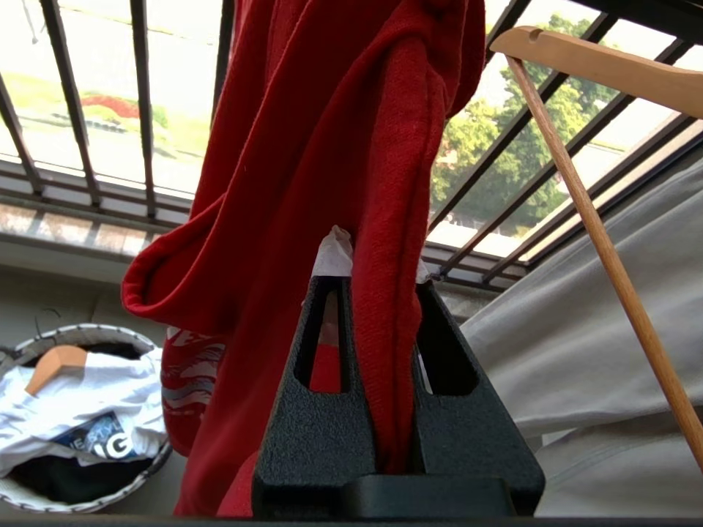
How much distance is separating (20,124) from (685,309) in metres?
1.149

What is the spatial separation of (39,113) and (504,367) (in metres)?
0.980

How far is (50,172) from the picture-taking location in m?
1.079

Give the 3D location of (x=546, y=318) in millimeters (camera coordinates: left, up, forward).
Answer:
(-226, -63, 562)

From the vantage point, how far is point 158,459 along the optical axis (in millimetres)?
873

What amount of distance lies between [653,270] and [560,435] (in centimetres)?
21.2

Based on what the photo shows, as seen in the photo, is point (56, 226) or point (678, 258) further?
point (56, 226)

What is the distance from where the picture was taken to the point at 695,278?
1.342ft

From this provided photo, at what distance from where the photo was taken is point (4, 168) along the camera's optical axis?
3.505 feet

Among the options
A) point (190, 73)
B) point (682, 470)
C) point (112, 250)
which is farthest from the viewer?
point (112, 250)

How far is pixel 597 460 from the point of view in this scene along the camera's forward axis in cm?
47.7

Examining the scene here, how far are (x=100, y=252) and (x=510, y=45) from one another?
103.0 cm

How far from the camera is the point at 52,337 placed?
93.0cm

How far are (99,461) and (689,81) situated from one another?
984mm

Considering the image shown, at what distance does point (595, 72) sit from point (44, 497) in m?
1.034

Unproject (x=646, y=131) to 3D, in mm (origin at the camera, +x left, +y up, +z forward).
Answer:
(-524, 235, 866)

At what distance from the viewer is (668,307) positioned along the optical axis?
16.55 inches

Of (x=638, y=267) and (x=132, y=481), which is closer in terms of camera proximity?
(x=638, y=267)

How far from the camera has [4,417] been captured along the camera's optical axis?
0.826 metres

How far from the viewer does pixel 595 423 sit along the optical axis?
0.480 meters

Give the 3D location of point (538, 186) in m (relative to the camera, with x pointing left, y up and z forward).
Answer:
(-0.390, 0.162, 1.013)

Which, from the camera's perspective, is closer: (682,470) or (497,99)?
(682,470)

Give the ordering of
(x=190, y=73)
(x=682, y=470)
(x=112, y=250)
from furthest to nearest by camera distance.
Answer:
(x=112, y=250), (x=190, y=73), (x=682, y=470)
